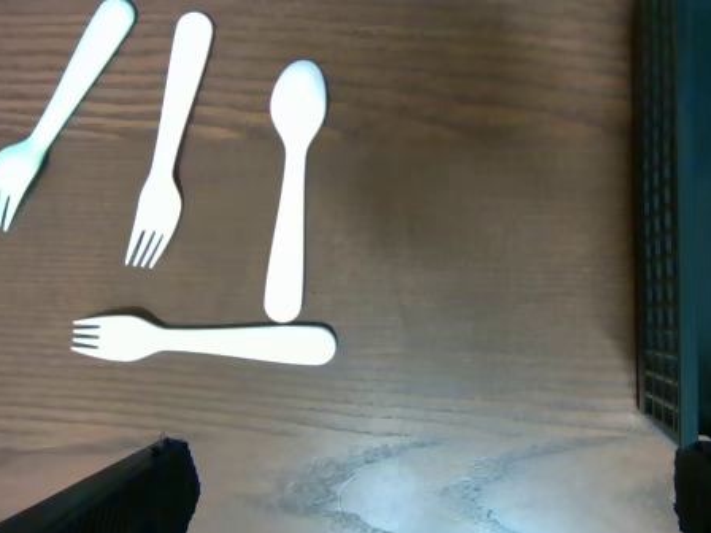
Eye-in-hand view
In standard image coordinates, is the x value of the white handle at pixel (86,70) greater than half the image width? no
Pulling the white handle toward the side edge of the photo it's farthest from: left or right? right
